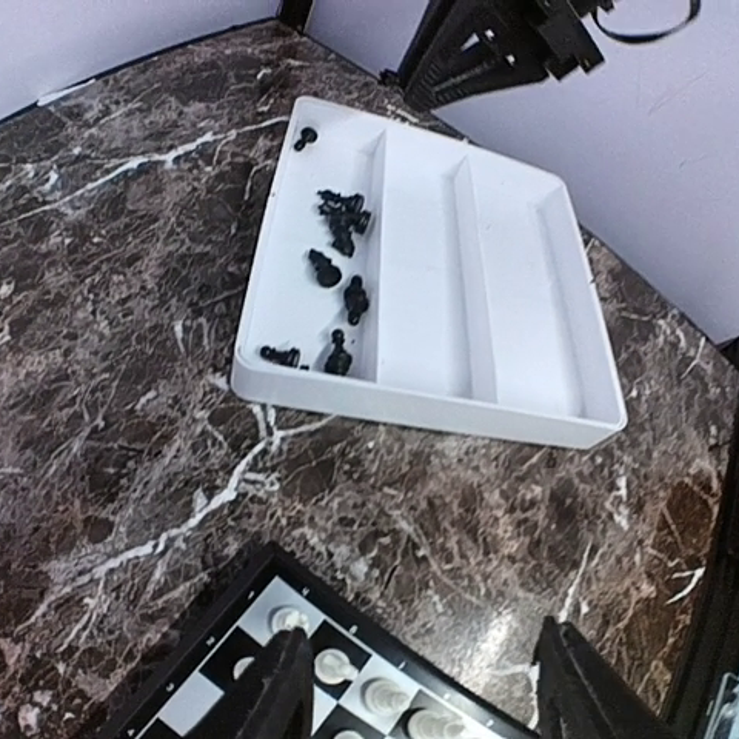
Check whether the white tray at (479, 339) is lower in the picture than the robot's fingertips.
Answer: No
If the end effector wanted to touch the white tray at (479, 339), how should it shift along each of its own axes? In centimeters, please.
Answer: 4.2 cm to the right, 4.3 cm down, 28.7 cm forward
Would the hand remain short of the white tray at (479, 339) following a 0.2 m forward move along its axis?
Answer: Yes
